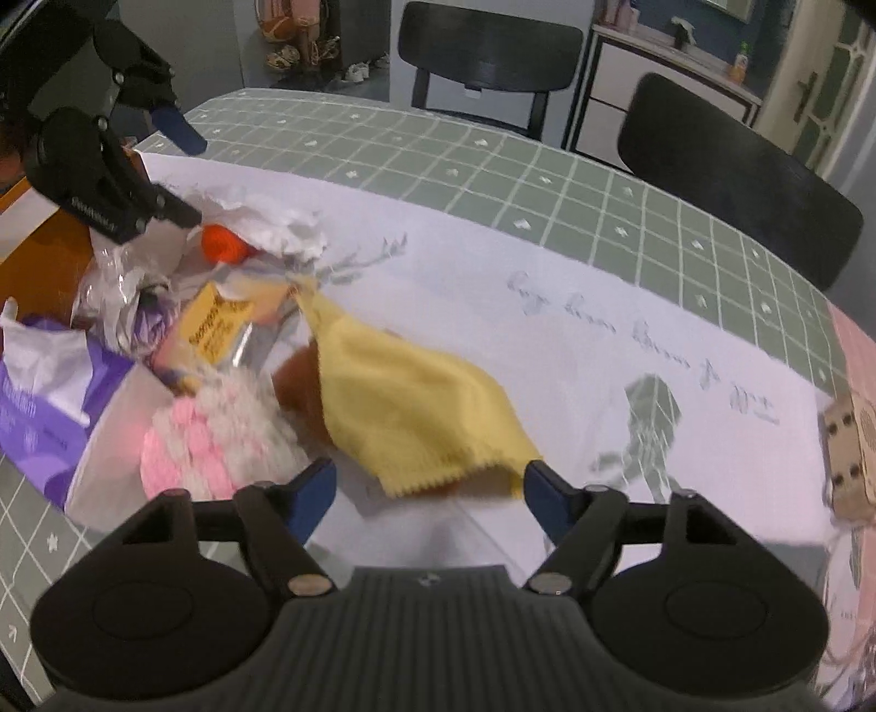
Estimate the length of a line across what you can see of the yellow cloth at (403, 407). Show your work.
Real span ≈ 7.3 cm
Endpoints: (371, 475), (431, 349)
Apparent span = √((431 - 371)² + (475 - 349)²) = 140 px
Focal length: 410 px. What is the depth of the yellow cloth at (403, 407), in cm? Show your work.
Depth = focal length · real span / apparent span = 410 · 7.3 / 140 = 21.4 cm
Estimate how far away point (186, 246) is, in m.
0.292
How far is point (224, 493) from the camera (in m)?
0.185
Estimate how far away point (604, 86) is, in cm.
135.4
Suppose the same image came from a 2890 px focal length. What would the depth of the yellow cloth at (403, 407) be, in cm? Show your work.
Depth = focal length · real span / apparent span = 2890 · 7.3 / 140 = 150.7 cm
